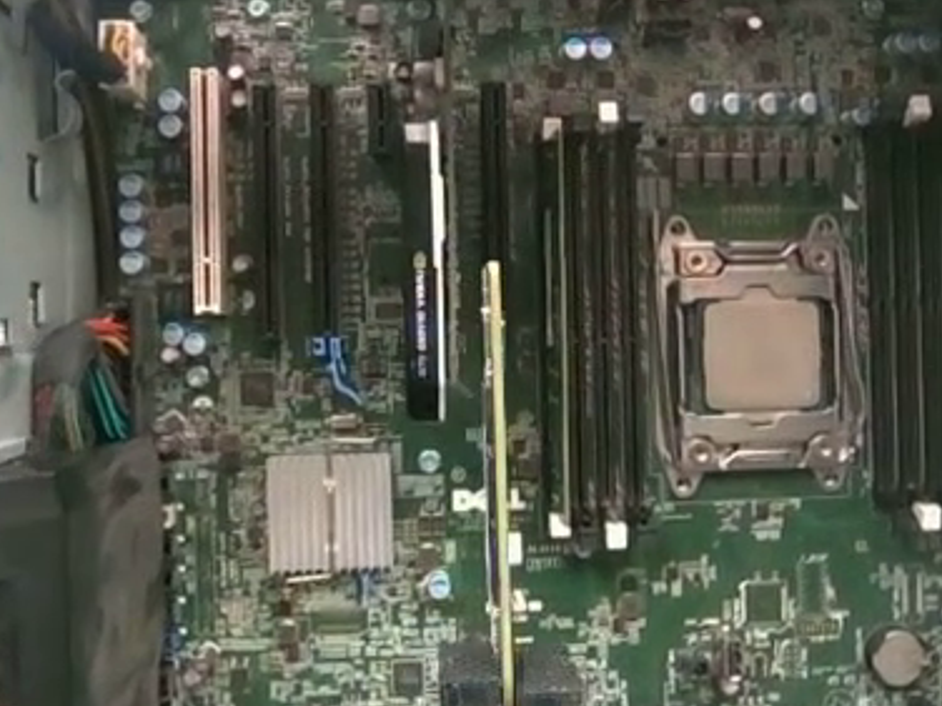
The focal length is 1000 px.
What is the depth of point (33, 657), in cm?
23.2
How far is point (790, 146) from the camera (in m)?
0.369
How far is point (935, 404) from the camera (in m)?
0.369
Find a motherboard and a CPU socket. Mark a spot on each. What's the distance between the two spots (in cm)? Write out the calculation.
Motherboard: pixel (710, 161), depth ~ 36.1 cm
CPU socket: pixel (755, 316), depth ~ 36.0 cm
Gap across the image ~ 5.9 cm
Depth gap = 36.1 - 36.0 = 0.1 cm
Straight-line distance = sqrt(gap across the image**2 + depth gap**2) = sqrt(5.9**2 + 0.1**2) = 5.9 cm
